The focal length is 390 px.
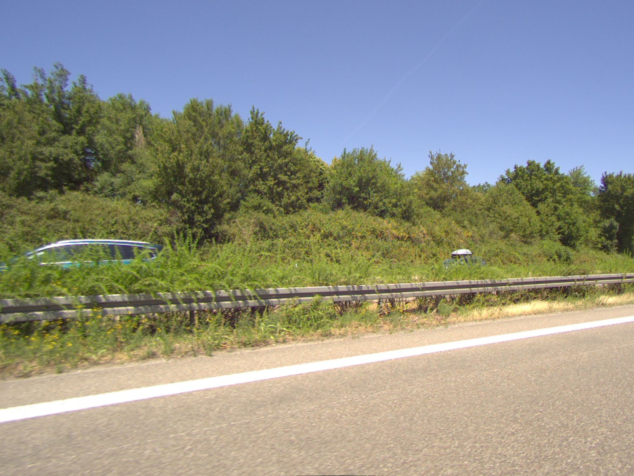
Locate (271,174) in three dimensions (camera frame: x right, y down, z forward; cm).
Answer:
(-421, -574, 3699)

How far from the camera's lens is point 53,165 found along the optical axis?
89.2 feet

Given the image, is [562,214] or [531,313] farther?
[562,214]

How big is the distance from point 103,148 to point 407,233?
2728 centimetres

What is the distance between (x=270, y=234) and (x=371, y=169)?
1412 centimetres

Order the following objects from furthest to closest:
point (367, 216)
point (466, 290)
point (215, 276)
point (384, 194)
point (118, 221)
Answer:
point (384, 194)
point (367, 216)
point (118, 221)
point (466, 290)
point (215, 276)

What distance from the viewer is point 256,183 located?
33718mm

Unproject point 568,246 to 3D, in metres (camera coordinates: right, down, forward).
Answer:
(32.68, 1.07, 48.75)

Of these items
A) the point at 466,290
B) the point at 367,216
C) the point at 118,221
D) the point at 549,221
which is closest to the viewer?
the point at 466,290

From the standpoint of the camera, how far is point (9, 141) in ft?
83.8

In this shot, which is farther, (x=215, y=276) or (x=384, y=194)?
(x=384, y=194)

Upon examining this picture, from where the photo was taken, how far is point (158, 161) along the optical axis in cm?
2778

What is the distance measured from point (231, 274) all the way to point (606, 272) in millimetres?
12472

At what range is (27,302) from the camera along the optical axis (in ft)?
18.0

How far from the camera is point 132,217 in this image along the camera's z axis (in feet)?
89.0

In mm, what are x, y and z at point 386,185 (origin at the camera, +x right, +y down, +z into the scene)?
(7562, -5421, 41647)

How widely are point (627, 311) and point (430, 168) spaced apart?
42.9 metres

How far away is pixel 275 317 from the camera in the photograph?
6820 mm

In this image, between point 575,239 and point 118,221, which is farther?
point 575,239

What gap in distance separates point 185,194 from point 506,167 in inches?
1918

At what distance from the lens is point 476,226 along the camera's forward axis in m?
44.0

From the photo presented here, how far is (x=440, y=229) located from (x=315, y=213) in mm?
14320

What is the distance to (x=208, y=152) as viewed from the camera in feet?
95.4
